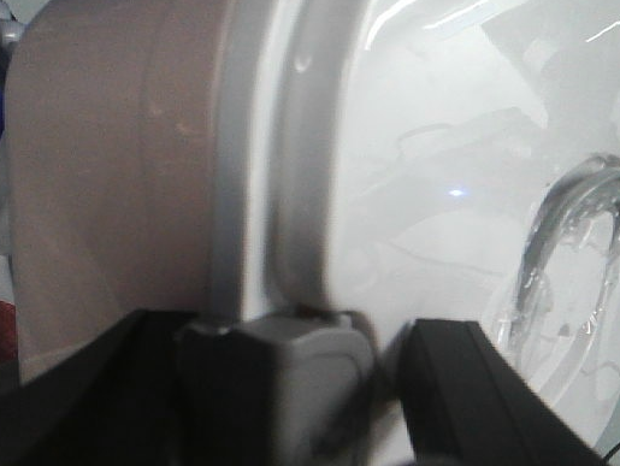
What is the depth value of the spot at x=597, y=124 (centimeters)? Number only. 16.9
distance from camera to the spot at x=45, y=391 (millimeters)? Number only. 77
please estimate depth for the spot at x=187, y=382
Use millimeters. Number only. 90
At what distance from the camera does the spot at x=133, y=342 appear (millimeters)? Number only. 93
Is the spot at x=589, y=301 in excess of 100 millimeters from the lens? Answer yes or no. yes
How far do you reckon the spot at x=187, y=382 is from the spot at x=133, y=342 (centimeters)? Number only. 1.1
